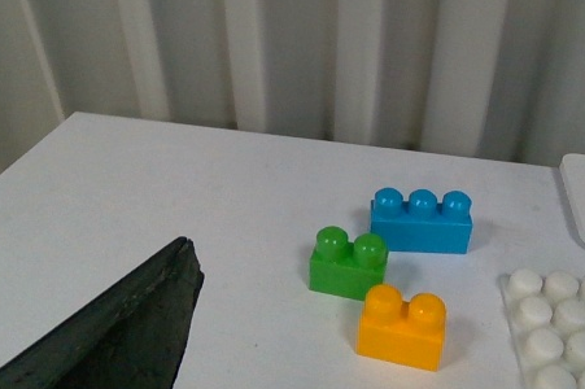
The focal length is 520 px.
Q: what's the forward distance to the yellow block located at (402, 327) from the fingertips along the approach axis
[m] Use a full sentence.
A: For the fingertips to be even with the yellow block located at (402, 327), the arm must advance 0.193 m.
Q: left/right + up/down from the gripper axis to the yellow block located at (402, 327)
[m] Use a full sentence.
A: Aligning the claw with the yellow block located at (402, 327) in the gripper's own frame takes 0.024 m right and 0.235 m down.
